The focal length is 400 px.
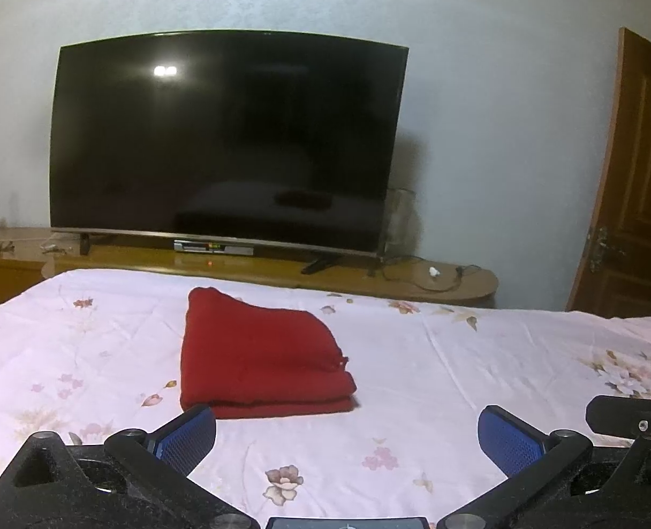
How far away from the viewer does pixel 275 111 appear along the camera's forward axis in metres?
1.15

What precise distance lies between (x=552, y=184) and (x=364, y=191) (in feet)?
2.92

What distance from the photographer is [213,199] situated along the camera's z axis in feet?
4.02

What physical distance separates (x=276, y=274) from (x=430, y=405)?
75.5 centimetres

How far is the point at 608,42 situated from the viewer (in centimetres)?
125.5

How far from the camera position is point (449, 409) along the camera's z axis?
540 mm

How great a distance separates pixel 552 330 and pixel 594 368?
0.17m

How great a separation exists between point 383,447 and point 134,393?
33.7cm

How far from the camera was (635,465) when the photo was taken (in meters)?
0.06

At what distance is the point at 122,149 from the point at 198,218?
36.2 cm

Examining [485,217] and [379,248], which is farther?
[485,217]

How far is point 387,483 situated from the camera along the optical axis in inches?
15.52

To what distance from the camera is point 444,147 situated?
1.45 meters

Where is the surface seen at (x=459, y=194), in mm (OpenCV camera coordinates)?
(524, -287, 1509)

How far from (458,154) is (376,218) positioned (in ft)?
1.62

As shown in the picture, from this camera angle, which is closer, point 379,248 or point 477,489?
point 477,489

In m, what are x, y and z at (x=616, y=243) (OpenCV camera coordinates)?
(1.259, -0.130, 1.403)

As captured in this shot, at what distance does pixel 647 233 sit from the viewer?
136.6 centimetres

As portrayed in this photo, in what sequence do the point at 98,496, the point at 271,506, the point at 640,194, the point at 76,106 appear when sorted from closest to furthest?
the point at 98,496
the point at 271,506
the point at 76,106
the point at 640,194

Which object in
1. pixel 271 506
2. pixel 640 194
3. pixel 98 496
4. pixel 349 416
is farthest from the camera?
pixel 640 194

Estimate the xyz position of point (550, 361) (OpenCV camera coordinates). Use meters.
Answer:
(0.472, 0.193, 0.723)

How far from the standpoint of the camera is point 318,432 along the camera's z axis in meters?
0.46
